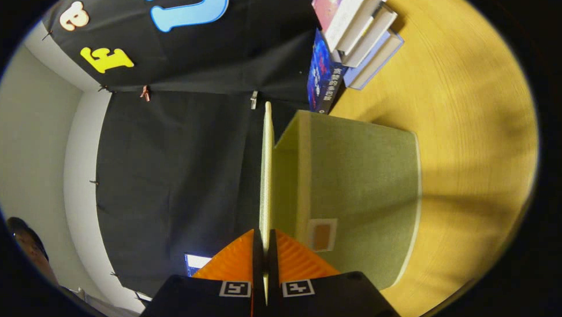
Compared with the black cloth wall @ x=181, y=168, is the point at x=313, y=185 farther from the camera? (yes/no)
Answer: No
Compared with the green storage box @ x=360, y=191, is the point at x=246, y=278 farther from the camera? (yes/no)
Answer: No
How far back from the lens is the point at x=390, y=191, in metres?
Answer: Around 0.184 metres
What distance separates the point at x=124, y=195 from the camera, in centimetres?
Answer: Around 88.0 centimetres
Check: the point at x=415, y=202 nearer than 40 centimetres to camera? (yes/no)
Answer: Yes
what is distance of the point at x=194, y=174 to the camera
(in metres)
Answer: Around 0.947 metres
